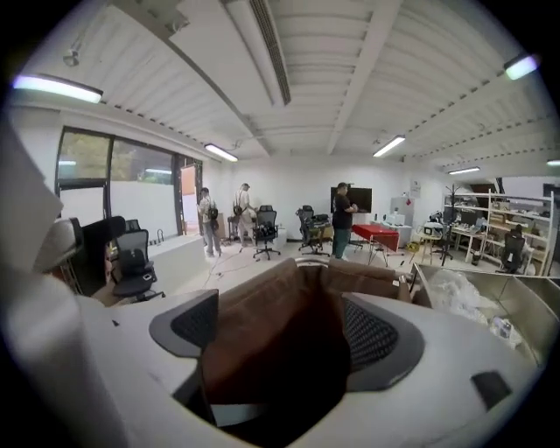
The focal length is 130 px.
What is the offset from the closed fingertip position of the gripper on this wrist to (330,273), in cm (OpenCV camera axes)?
(13.9, 7.6, 23.5)

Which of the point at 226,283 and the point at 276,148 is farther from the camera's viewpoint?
the point at 276,148

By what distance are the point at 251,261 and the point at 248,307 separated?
297.5 cm

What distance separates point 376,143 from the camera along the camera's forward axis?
2349 mm

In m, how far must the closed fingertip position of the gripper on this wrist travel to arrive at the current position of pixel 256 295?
0.19

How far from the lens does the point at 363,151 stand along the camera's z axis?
3.33 m

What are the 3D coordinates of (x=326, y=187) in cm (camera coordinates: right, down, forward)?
(133.6, -117.4, 378.5)

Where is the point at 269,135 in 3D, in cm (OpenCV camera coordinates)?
(-28.3, -206.5, 262.6)

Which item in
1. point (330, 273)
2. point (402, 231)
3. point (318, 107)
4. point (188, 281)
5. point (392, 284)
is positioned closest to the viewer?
point (392, 284)

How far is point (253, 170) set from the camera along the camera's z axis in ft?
13.22

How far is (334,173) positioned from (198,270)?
442.7 centimetres

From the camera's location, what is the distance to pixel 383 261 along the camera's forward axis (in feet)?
8.33

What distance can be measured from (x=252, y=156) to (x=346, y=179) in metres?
3.01

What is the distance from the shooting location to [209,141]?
8.984 feet

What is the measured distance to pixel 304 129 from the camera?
8.301 ft

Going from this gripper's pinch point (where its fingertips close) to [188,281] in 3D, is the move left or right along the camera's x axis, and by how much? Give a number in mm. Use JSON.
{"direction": "left", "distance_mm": 1855}

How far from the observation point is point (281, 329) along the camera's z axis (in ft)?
1.04

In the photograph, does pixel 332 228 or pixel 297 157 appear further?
pixel 297 157

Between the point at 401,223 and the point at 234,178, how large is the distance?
512.8 cm

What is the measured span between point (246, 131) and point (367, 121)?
7.940 ft

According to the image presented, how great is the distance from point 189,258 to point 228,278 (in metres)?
0.91

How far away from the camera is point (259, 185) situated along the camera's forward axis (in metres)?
4.07

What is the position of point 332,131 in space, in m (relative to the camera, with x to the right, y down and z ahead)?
(1.142, -2.153, 2.509)

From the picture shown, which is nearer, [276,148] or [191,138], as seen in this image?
[191,138]

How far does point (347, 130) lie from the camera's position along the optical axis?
2390 millimetres

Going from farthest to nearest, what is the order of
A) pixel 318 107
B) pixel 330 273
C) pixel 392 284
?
pixel 318 107 > pixel 330 273 > pixel 392 284

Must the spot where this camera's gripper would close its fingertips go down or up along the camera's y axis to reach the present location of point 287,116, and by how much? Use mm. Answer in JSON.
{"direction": "up", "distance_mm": 2131}
